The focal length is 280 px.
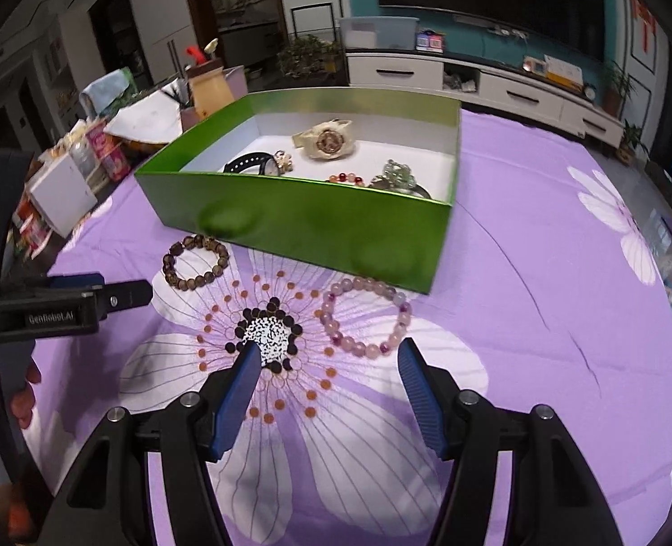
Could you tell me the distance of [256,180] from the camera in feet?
0.502

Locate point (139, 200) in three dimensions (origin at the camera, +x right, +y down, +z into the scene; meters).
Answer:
(-0.275, -0.102, 0.307)

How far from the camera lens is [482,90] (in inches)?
49.27

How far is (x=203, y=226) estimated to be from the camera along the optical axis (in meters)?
0.223

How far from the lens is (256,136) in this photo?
0.356 metres

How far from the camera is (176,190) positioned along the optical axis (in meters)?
0.193

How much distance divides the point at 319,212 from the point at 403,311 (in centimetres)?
8.0

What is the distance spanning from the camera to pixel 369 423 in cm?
13.1

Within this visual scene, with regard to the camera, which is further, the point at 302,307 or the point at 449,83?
the point at 449,83

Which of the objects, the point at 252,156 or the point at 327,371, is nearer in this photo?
the point at 327,371

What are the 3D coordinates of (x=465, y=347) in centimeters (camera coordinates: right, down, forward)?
(7.9, 4.5, 15.1)

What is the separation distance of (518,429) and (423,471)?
0.074m

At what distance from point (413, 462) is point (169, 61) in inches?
128.93

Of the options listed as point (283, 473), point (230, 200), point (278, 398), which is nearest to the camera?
point (283, 473)

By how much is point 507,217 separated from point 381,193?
0.163 metres

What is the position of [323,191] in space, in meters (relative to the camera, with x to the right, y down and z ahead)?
(-0.007, -0.043, 0.142)

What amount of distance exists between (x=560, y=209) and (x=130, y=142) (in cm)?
65.8

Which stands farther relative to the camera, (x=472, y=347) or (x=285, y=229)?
(x=285, y=229)

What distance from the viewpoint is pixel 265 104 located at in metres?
0.317

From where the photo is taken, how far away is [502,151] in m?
0.294

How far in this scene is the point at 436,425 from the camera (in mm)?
70

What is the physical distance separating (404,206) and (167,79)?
2.172ft

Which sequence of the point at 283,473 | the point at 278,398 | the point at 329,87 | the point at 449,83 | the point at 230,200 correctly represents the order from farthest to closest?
the point at 449,83 → the point at 329,87 → the point at 230,200 → the point at 278,398 → the point at 283,473
